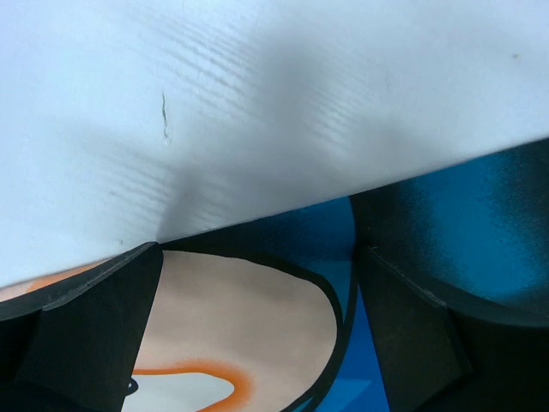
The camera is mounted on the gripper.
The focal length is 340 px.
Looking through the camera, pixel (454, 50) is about 11.8 centimeters away.
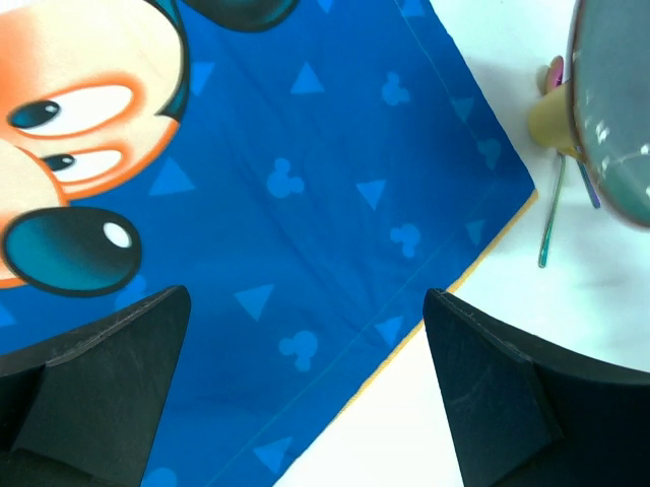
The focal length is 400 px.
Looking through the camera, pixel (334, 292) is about 36.8 centimeters away.
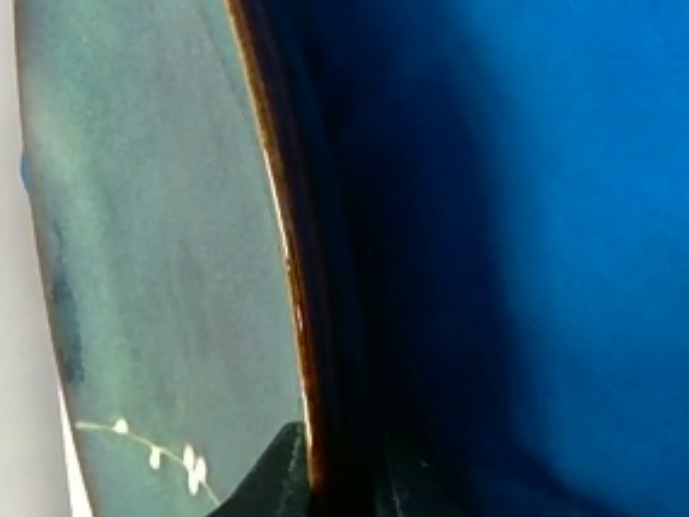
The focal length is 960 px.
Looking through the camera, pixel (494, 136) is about 11.9 centimeters away.
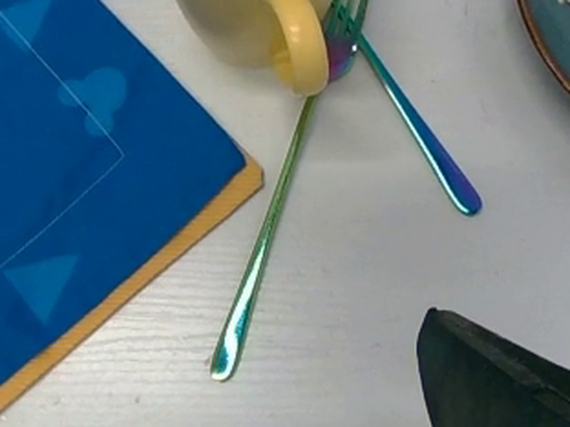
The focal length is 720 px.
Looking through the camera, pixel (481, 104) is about 35.5 centimeters away.
